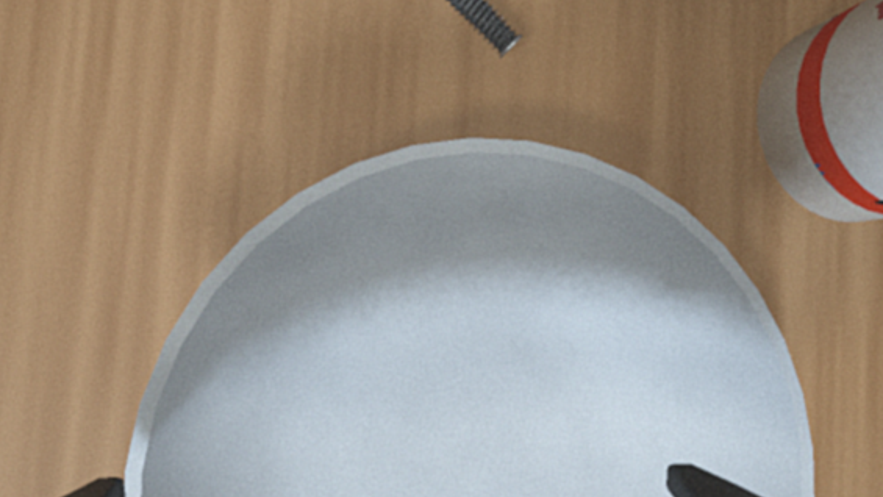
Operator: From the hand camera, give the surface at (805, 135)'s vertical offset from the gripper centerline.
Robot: 5.6 cm up
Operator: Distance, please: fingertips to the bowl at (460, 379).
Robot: 5.4 cm
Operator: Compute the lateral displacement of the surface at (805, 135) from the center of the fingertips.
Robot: 10.5 cm to the right
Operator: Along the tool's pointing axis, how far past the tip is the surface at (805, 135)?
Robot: 7.0 cm
